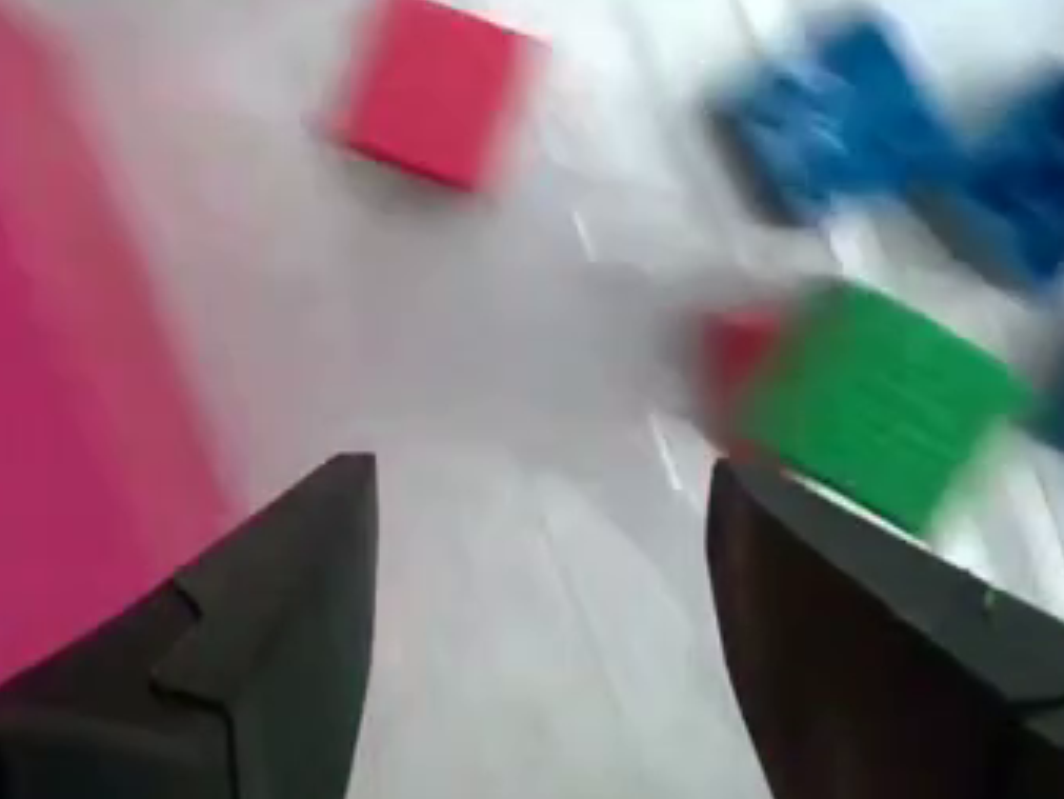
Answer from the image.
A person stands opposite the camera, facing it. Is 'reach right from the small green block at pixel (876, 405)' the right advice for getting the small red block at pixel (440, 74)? yes
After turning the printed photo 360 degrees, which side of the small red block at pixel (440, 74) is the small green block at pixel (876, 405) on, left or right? right
